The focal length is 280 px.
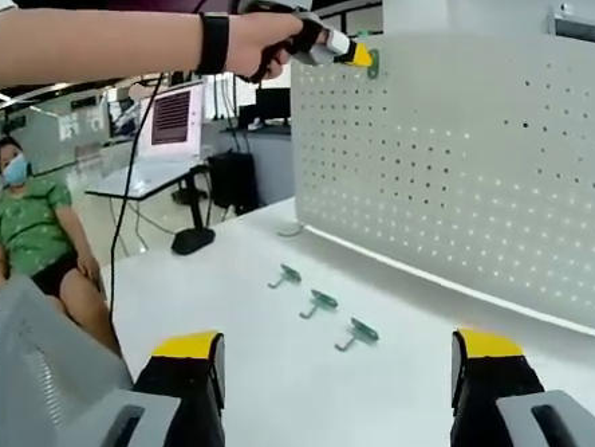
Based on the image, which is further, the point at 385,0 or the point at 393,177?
the point at 385,0

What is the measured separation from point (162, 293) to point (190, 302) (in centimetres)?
6.4

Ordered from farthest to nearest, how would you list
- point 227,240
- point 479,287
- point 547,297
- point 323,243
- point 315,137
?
point 227,240 → point 323,243 → point 315,137 → point 479,287 → point 547,297

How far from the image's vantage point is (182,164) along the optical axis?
775 mm

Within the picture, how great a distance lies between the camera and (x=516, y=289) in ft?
0.982

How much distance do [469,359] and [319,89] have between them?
0.475 m

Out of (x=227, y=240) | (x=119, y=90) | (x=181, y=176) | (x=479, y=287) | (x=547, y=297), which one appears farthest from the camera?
(x=119, y=90)

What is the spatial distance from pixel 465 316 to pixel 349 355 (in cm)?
17.1

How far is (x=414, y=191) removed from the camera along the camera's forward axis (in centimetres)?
38.5

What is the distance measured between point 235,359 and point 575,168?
1.497 feet

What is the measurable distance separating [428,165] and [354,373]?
0.934 feet

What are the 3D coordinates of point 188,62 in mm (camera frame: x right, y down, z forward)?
(-99, -134, 202)

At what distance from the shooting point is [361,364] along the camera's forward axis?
286mm

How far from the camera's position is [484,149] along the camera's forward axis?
0.935ft

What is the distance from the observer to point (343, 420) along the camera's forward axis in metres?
0.222

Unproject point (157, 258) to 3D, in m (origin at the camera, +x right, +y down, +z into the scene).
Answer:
(-0.287, 0.074, 0.527)

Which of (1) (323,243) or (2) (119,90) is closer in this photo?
(1) (323,243)

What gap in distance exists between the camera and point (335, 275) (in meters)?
0.450

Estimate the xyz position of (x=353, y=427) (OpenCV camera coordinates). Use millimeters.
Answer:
(44, 194, 214)

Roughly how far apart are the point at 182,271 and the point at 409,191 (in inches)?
16.04

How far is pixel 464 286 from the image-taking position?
0.366 m

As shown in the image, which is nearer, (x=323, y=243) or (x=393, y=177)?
(x=393, y=177)

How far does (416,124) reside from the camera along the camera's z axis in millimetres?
347
